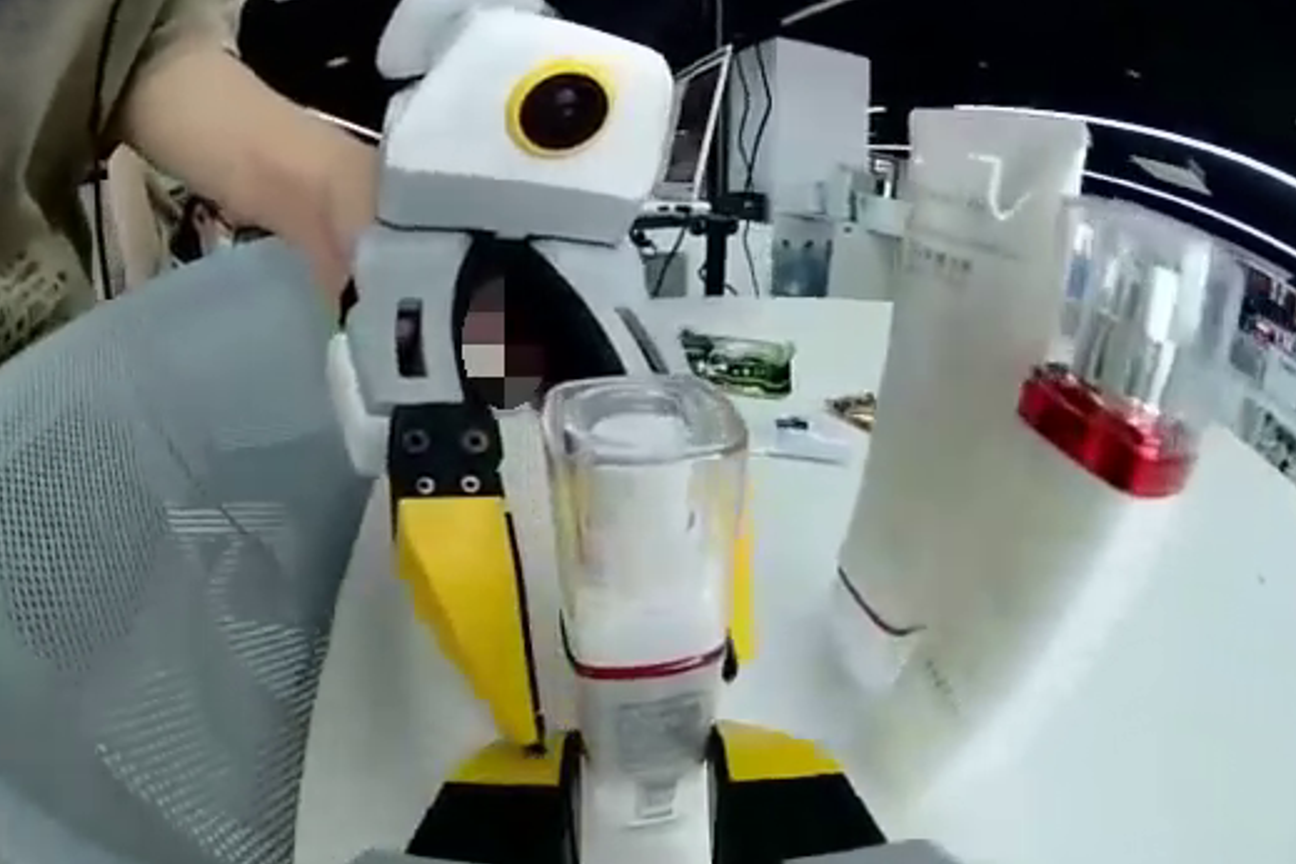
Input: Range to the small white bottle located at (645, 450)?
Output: Somewhere near 6.9 cm.
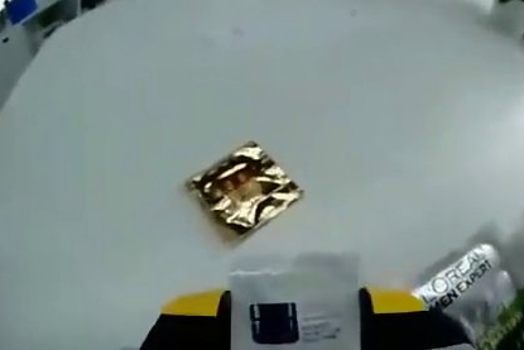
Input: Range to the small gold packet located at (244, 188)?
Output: Somewhere near 18.8 cm.
